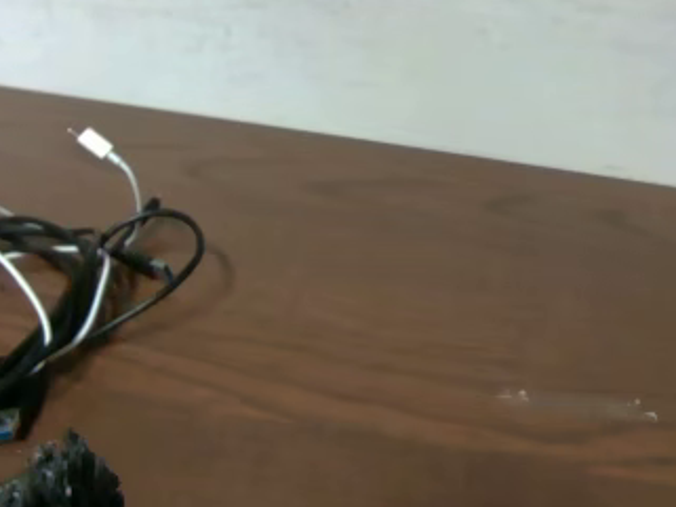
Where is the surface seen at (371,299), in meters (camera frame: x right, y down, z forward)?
(0.022, 0.028, 0.417)

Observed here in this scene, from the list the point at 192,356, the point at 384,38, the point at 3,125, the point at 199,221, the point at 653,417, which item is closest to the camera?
the point at 653,417

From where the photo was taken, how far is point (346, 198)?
1.732ft

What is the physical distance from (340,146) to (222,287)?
0.233m

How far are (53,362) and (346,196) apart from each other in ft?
0.800

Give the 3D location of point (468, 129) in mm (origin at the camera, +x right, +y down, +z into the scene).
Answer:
(116, -109, 594)

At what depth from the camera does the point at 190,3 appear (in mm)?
595

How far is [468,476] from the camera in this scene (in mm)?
303

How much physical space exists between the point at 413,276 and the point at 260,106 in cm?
26.8

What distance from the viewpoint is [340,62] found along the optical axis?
0.591 metres

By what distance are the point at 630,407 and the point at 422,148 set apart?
336 millimetres

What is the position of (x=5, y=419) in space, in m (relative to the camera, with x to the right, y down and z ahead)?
(-0.145, 0.074, 0.324)

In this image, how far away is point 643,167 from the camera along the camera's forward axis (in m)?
0.574

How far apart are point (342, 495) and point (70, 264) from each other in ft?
0.761

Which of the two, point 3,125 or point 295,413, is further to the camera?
point 3,125

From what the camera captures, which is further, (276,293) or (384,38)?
(384,38)

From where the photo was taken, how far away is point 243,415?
1.103 feet

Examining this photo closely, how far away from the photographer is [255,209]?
1.675 ft

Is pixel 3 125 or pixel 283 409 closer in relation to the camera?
pixel 283 409

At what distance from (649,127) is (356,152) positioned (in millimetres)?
253

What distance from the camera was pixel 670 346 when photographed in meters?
0.381

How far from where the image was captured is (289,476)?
1.000 ft

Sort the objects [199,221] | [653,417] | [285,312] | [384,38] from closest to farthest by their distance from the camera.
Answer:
[653,417] < [285,312] < [199,221] < [384,38]
